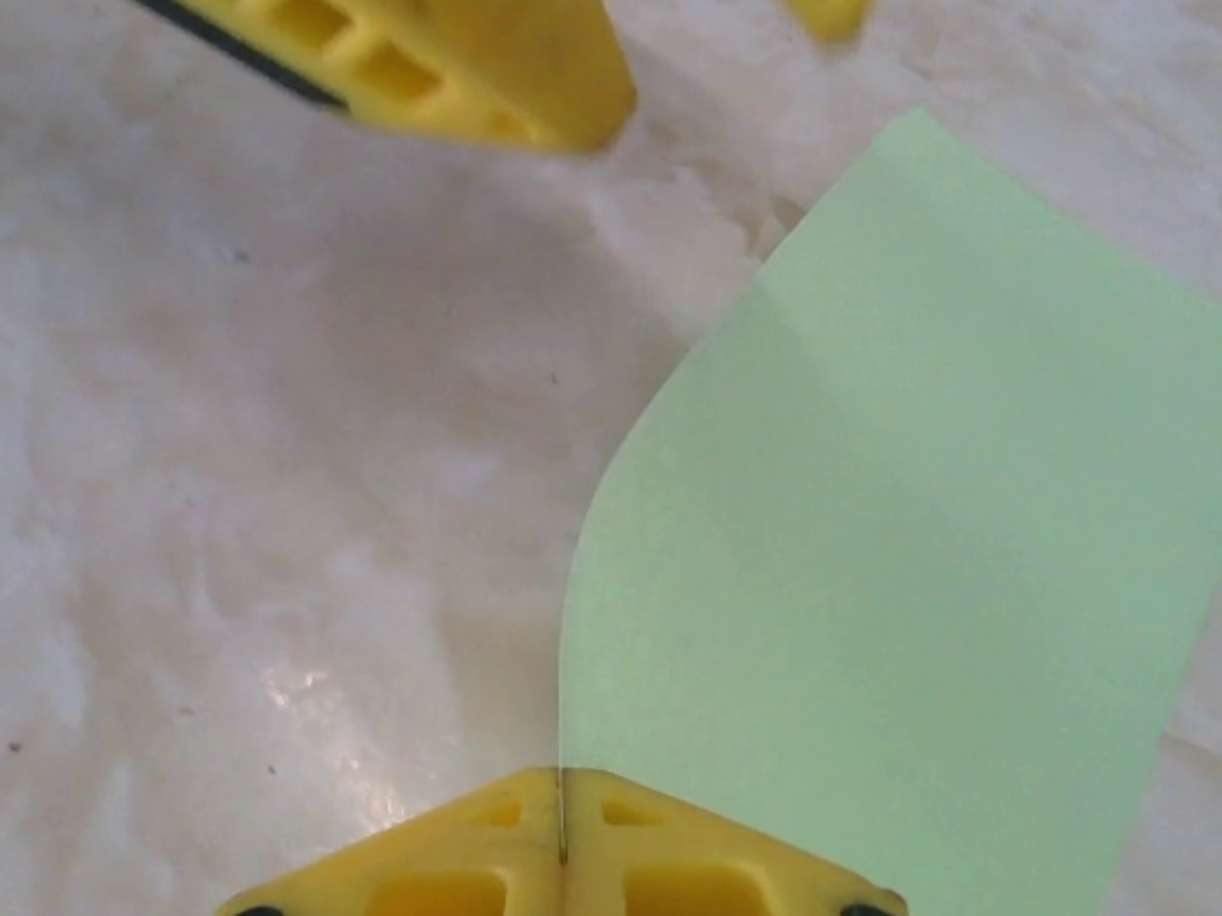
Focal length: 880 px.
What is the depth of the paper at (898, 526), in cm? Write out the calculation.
Real span ~ 10.0 cm
Endpoints: (663, 390), (1175, 688)
Span in the image = sqrt((1175 - 663)**2 + (688 - 390)**2) = 592 px
Depth = focal length * real span / span in the image = 880 * 10.0 / 592 = 14.9 cm
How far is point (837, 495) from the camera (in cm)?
15.6
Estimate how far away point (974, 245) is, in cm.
19.1
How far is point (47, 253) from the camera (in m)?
0.175
